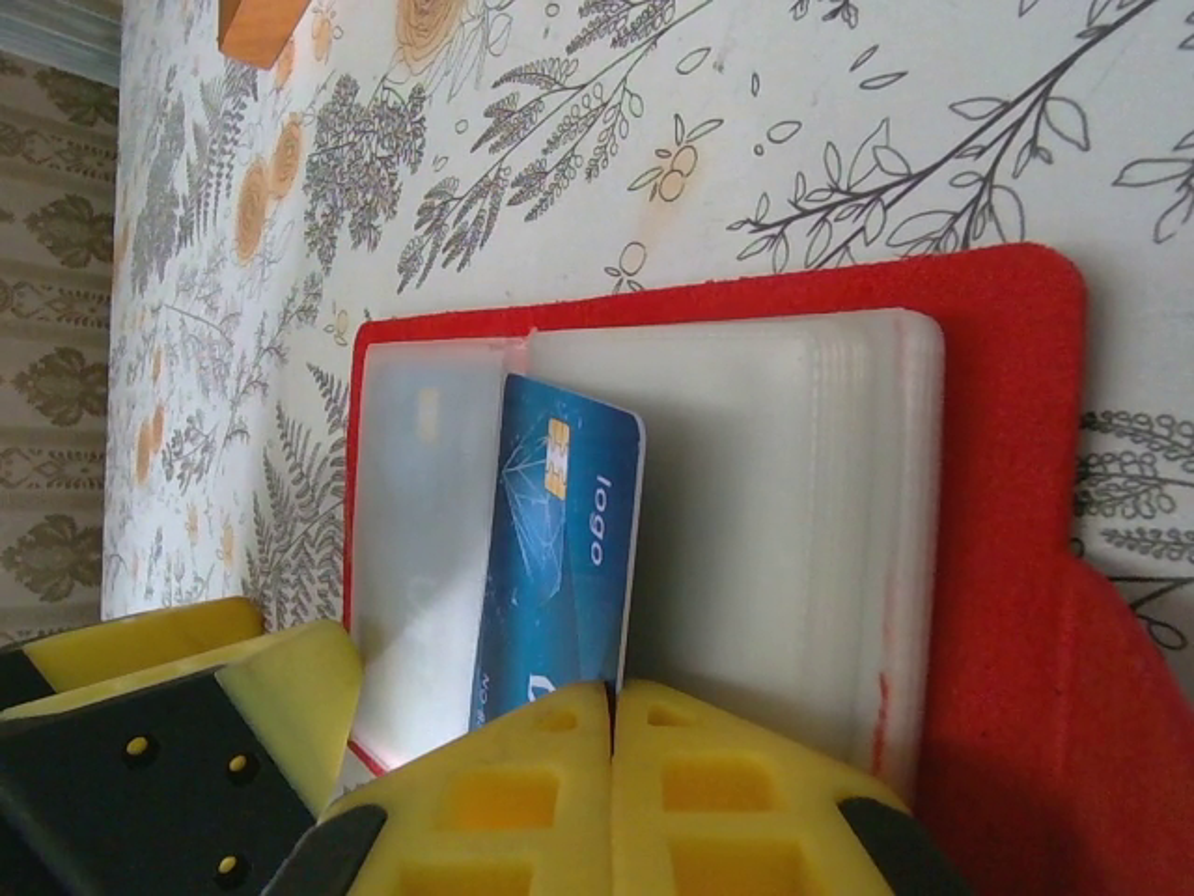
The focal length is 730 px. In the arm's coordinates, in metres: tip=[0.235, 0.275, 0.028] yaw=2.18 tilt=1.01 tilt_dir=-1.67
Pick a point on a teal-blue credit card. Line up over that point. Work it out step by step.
Teal-blue credit card: at (569, 448)
Spot straight below the gripper: (694, 708)
Gap right in the picture ≈ -0.004 m
Gap up in the picture ≈ 0.036 m
Picture right, in the arm's axes = (cos(yaw), sin(yaw)) = (cos(2.18), sin(2.18)) = (-0.572, 0.820)
Picture up, in the arm's axes = (-sin(yaw), cos(yaw)) = (-0.820, -0.572)
Move = gap right × picture right + gap up × picture up = -0.004 × (-0.572, 0.820) + 0.036 × (-0.820, -0.572) = (-0.027, -0.024) m
Target = tip + move = (0.235, 0.275) + (-0.027, -0.024) = (0.208, 0.251) m
Distance to move = √((-0.027)² + (-0.024)²) = 0.036 m
Lined up before the move (within 0.02 m)? 0.036 ≥ 0.02, so no
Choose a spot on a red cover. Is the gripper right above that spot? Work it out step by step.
Red cover: at (1058, 723)
Spot straight below the gripper: (694, 708)
Gap right in the picture ≈ 0.048 m
Gap up in the picture ≈ 0.006 m (measured in the arm's xy plane; from this camera angle, the point appears below the landing spot)
Picture right, in the arm's axes = (cos(yaw), sin(yaw)) = (cos(2.18), sin(2.18)) = (-0.572, 0.820)
Picture up, in the arm's axes = (-sin(yaw), cos(yaw)) = (-0.820, -0.572)
Move = gap right × picture right + gap up × picture up = 0.048 × (-0.572, 0.820) + 0.006 × (-0.820, -0.572) = (-0.032, 0.036) m
Target = tip + move = (0.235, 0.275) + (-0.032, 0.036) = (0.203, 0.311) m
Distance to move = √((-0.032)² + 0.036²) = 0.048 m
Lined up (within 0.02 m)? 0.048 ≥ 0.02, so no
